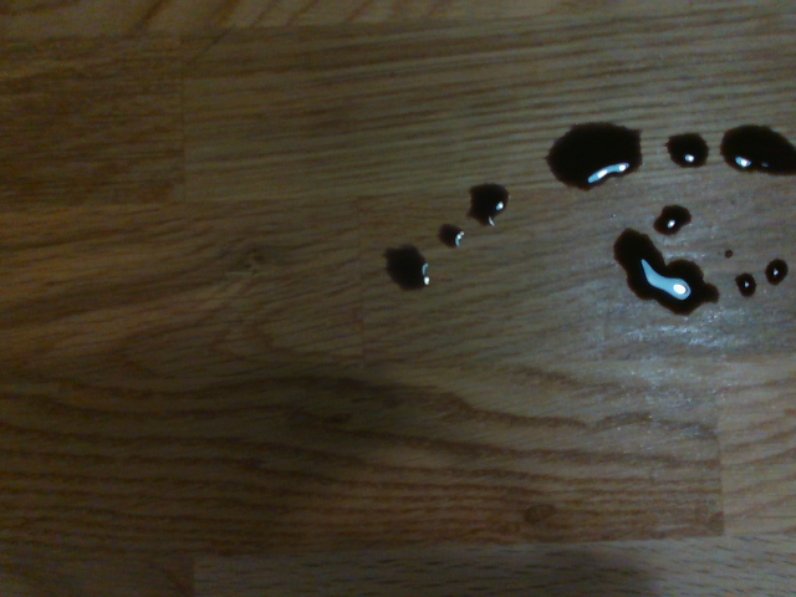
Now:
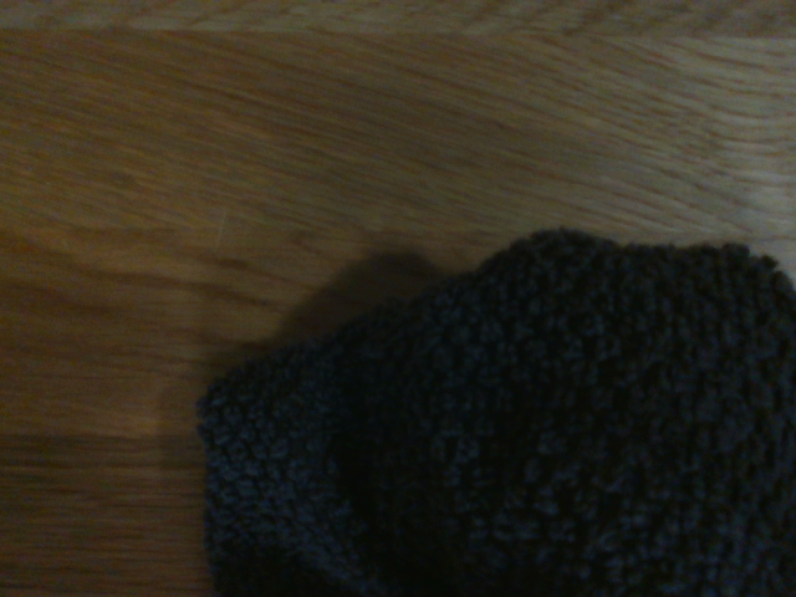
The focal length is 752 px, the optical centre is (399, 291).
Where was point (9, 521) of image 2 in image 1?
out of view
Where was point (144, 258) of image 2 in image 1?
out of view
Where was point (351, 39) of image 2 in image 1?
out of view
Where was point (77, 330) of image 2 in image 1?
out of view
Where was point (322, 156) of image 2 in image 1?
out of view
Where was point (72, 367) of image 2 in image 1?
out of view
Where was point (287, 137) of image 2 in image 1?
out of view
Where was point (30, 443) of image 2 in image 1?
out of view
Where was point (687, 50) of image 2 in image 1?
out of view
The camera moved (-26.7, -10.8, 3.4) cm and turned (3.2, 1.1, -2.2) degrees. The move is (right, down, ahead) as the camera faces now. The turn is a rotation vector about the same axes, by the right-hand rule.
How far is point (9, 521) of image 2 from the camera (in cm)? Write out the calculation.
Same point in image 1: out of view, so can't triangulate
Depth ≈ 17.1 cm
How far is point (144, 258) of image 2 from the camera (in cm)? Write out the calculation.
Same point in image 1: out of view, so can't triangulate
Depth ≈ 17.6 cm
